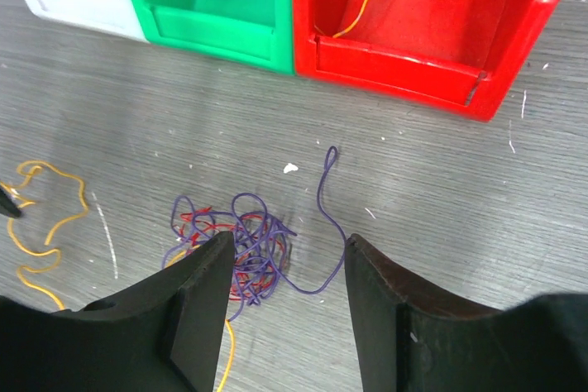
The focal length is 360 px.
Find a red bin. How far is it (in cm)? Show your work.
Pixel: (446, 71)
Endpoints: (295, 58), (525, 58)
Span in the image = 525 - 295 = 230 px
Actual span ≈ 12.1 cm
Depth = focal length · actual span / span in the image = 360 · 12.1 / 230 = 18.9 cm
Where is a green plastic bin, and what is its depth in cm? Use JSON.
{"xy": [233, 27], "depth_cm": 22.7}
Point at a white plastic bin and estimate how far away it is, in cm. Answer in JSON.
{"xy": [102, 13], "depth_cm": 26.7}
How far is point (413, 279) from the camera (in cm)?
9.4
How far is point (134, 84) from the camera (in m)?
0.303
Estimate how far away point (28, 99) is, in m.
0.340
